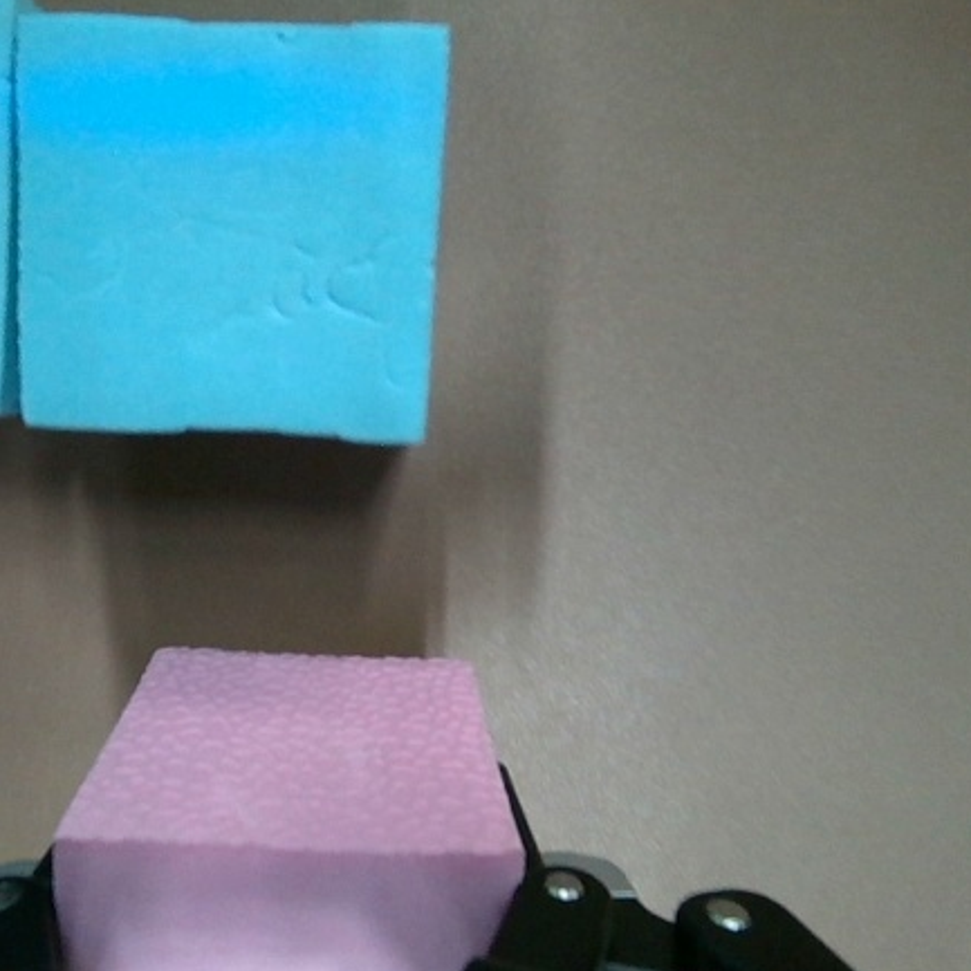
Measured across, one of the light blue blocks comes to 6.1 centimetres.
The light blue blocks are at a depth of 12.5 centimetres.
